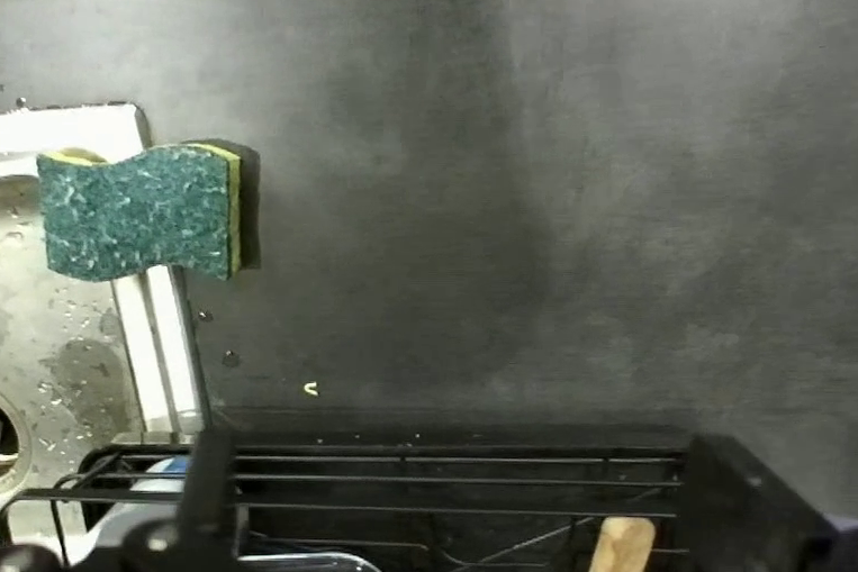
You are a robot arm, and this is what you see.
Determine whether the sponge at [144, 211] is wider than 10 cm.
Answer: No.
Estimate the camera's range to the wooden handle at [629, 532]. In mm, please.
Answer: 426 mm.
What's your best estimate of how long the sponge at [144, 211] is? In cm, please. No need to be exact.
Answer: 11 cm.
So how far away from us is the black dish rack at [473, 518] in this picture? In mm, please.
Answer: 482 mm.
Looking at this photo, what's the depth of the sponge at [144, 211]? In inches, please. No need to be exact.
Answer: 18 in.
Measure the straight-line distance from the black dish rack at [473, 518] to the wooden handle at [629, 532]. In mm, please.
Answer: 89 mm.
